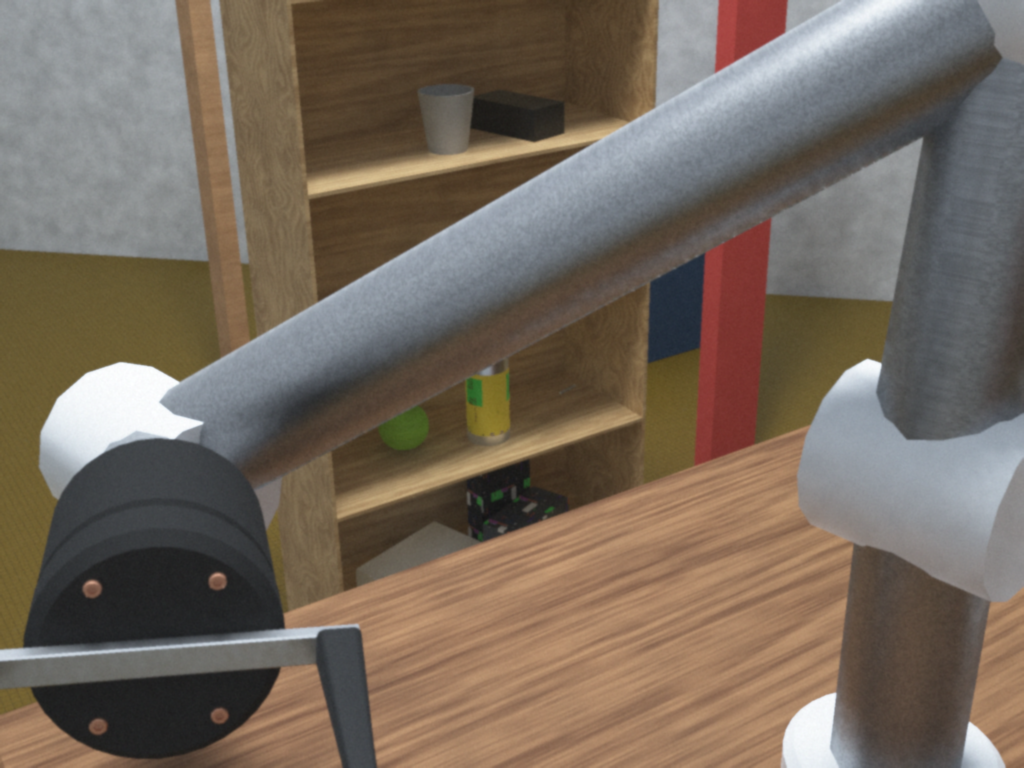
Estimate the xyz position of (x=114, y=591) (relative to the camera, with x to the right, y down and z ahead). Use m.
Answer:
(-0.112, 0.058, 0.352)

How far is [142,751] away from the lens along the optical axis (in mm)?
367

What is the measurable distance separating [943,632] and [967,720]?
0.06 meters

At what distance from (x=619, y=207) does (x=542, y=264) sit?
0.108ft

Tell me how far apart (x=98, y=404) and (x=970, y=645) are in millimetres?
348

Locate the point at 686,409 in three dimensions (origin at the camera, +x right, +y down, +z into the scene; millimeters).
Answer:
(393, 57, 2825)

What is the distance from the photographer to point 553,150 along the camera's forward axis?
5.196 feet

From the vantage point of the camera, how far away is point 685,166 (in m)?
0.41

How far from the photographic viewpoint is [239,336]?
8.654 ft

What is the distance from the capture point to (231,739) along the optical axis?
582 mm

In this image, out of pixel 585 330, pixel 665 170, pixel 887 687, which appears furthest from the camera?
pixel 585 330

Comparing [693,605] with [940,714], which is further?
[693,605]

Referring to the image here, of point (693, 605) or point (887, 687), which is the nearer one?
point (887, 687)

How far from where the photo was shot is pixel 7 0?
3545mm

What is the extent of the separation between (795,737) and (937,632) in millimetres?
95

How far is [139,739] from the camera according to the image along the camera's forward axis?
1.202 ft

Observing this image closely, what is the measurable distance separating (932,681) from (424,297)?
23.7 cm

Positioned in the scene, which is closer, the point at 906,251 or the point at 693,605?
the point at 906,251

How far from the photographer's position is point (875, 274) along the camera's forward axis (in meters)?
3.37

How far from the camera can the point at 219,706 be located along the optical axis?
1.214 ft

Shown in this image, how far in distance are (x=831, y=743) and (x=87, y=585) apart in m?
0.32

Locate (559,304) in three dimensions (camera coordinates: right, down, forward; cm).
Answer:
(1.7, -2.8, 43.8)

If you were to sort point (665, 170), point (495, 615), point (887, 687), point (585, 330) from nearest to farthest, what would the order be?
point (665, 170)
point (887, 687)
point (495, 615)
point (585, 330)
